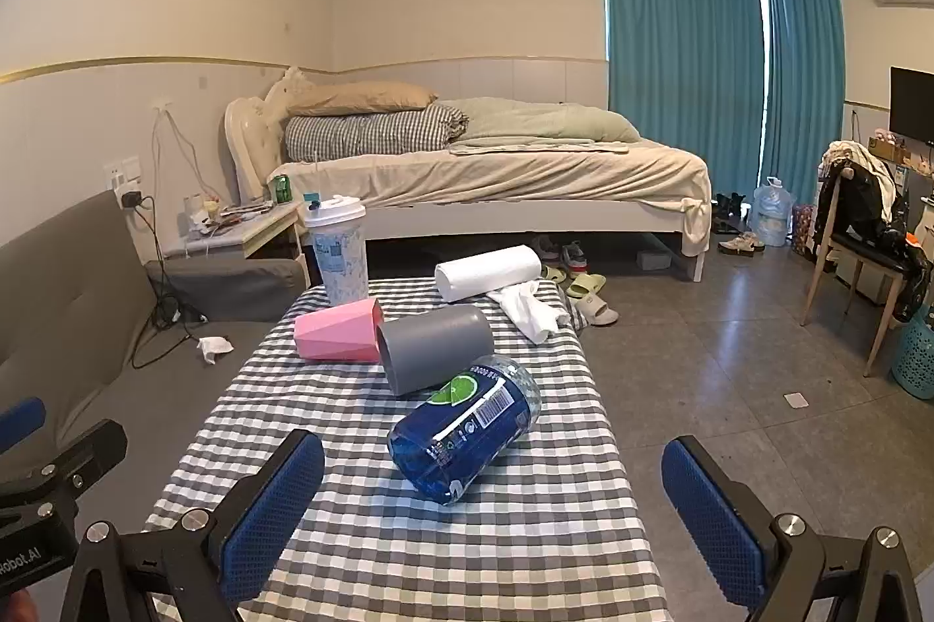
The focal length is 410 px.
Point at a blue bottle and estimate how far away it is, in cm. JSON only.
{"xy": [465, 428], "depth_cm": 26.2}
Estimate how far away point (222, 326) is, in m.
0.91
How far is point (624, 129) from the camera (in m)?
2.01
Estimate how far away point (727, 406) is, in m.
1.05
